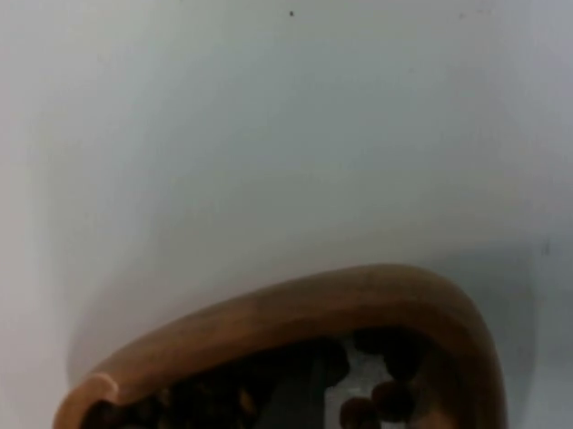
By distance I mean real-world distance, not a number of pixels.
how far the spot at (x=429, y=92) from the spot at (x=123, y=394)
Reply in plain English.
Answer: ~9.3 centimetres
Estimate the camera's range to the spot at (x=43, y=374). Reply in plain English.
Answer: I'd say 13.9 centimetres.
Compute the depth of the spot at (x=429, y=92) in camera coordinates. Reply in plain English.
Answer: Roughly 12.7 centimetres.
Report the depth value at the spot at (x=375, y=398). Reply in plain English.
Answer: That's 12.9 centimetres.
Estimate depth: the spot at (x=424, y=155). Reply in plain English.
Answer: I'd estimate 12.9 centimetres.
